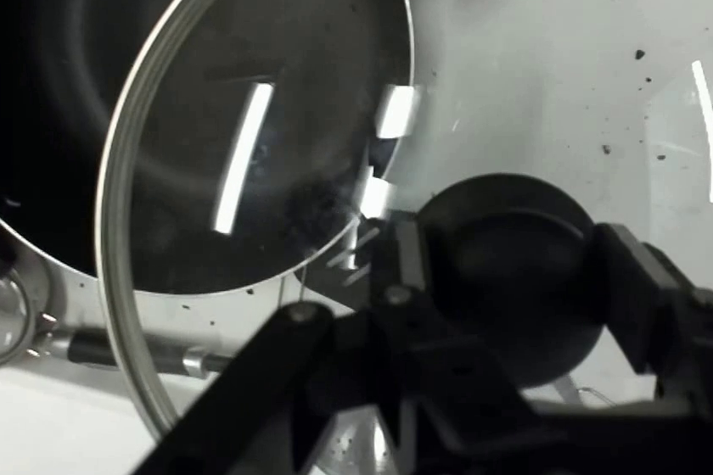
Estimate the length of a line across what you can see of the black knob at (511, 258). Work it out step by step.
Actual size ≈ 5.6 cm
Edge pixels: (500, 173), (528, 386)
Apparent size = √((528 - 500)² + (386 - 173)²) = 215 px
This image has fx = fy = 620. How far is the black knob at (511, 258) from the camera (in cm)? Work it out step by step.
Distance from the camera = focal length × actual size / apparent size = 620 × 5.6 / 215 = 16.1 cm
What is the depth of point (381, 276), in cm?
13.7
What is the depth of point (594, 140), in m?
0.407
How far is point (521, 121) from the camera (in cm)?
40.8
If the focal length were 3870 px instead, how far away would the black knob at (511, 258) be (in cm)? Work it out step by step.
Distance from the camera = focal length × actual size / apparent size = 3870 × 5.6 / 215 = 100.8 cm
